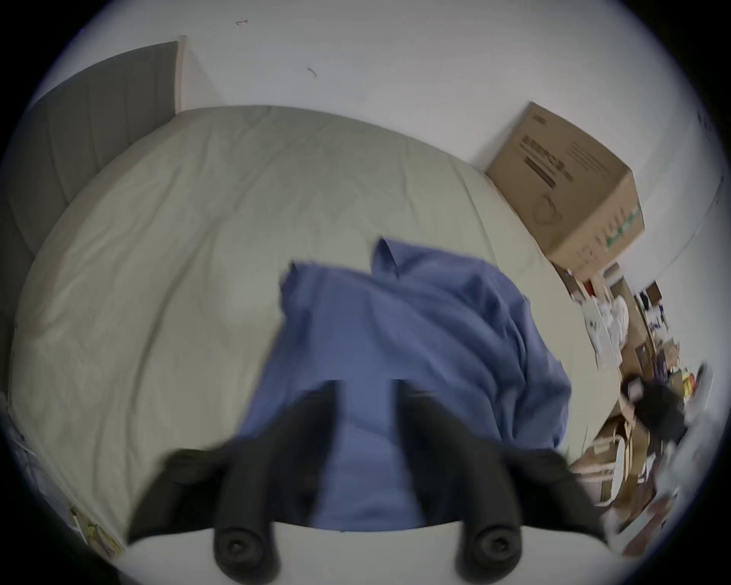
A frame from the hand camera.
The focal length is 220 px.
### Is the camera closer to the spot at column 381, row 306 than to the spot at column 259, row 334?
No.

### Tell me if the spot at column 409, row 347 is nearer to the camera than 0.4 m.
Yes.

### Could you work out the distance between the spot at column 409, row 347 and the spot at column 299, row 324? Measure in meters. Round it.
About 0.11 m, straight-line.

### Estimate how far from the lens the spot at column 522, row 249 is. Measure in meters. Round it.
Roughly 0.52 m from the viewpoint.

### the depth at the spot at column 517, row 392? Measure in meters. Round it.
Maybe 0.21 m.

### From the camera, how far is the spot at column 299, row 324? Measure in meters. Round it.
About 0.21 m.

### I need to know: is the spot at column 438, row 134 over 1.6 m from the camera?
No.

